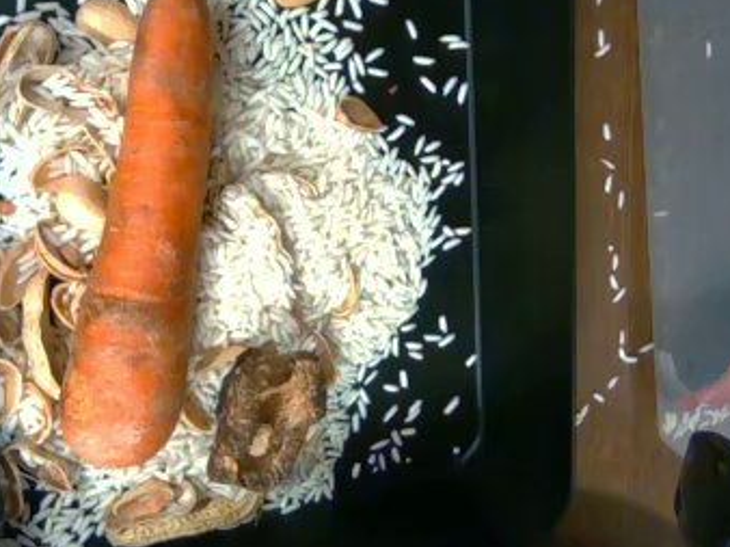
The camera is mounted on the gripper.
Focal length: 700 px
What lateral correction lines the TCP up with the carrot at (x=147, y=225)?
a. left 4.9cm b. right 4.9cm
a
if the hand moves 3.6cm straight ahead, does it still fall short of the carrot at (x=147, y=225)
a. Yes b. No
a
